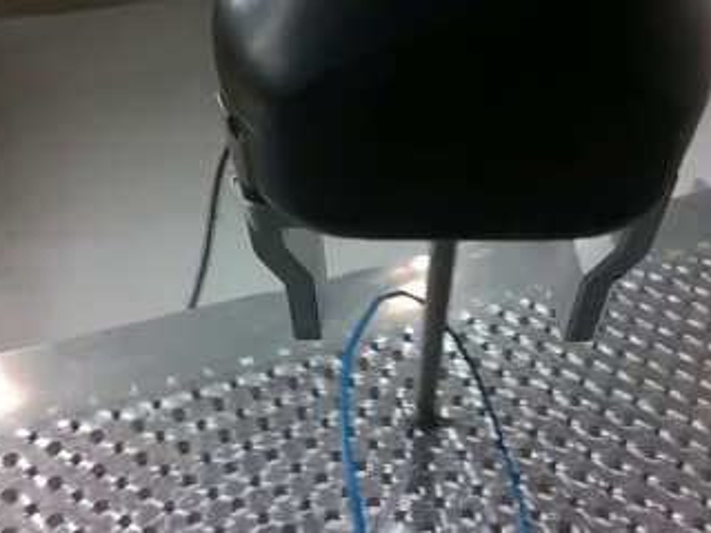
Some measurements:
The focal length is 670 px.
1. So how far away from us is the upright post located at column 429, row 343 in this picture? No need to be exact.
About 12 in from the camera.
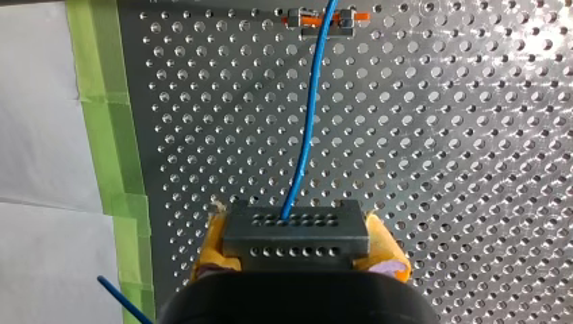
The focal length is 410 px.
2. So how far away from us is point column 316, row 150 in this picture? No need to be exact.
About 15 in from the camera.
